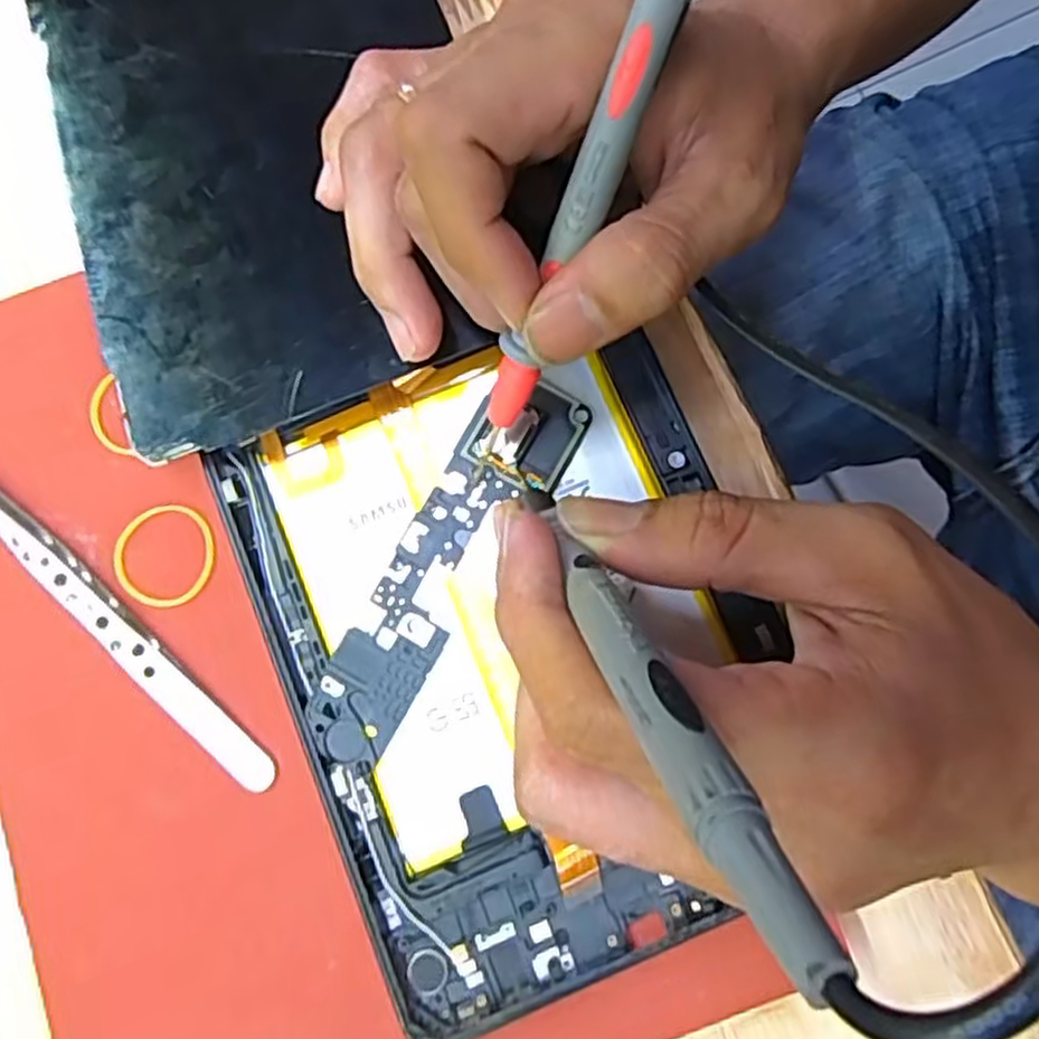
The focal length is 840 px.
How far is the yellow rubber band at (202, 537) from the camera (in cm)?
22.8
